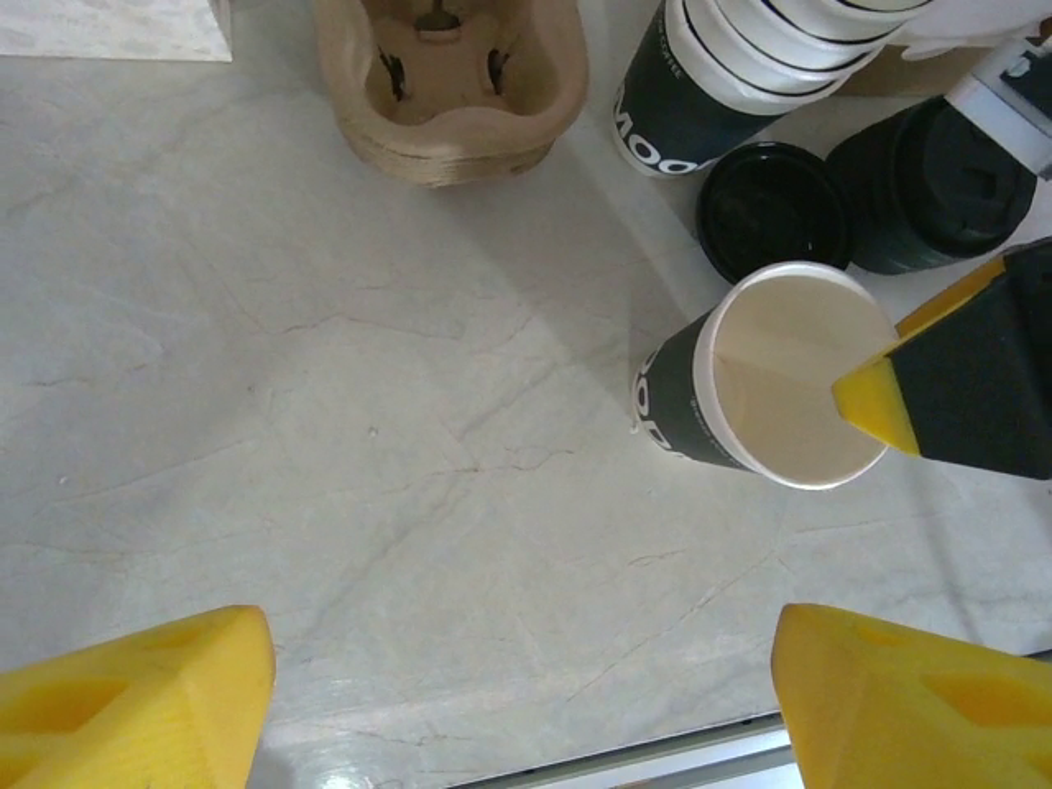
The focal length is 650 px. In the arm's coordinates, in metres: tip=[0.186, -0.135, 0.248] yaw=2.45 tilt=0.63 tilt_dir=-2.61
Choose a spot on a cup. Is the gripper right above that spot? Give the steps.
Cup: pixel (789, 395)
Where the gripper would land: (404, 532)
Error right in the picture: about 0.159 m
Error up in the picture: about 0.060 m
Picture right, in the arm's axes = (cos(yaw), sin(yaw)) = (cos(2.45), sin(2.45)) = (-0.770, 0.638)
Picture up, in the arm's axes = (-sin(yaw), cos(yaw)) = (-0.638, -0.770)
Move = error right * picture right + error up * picture up = 0.159 * (-0.770, 0.638) + 0.060 * (-0.638, -0.770) = (-0.161, 0.055) m
New position = tip + move = (0.186, -0.135) + (-0.161, 0.055) = (0.025, -0.080) m
Length of the move = sqrt((-0.161)^2 + 0.055^2) = 0.170 m
Lined up (within 0.02 m)? 0.170 >= 0.02, so no
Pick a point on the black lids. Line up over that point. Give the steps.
Black lids: pixel (773, 206)
Where the gripper would land: (404, 532)
Error right in the picture: about 0.207 m
Error up in the picture: about 0.182 m
Picture right, in the arm's axes = (cos(yaw), sin(yaw)) = (cos(2.45), sin(2.45)) = (-0.770, 0.638)
Picture up, in the arm's axes = (-sin(yaw), cos(yaw)) = (-0.638, -0.770)
Move = error right * picture right + error up * picture up = 0.207 * (-0.770, 0.638) + 0.182 * (-0.638, -0.770) = (-0.276, -0.008) m
New position = tip + move = (0.186, -0.135) + (-0.276, -0.008) = (-0.090, -0.143) m
Length of the move = sqrt((-0.276)^2 + (-0.008)^2) = 0.276 m
Lined up already (within 0.02 m)? 0.276 >= 0.02, so no
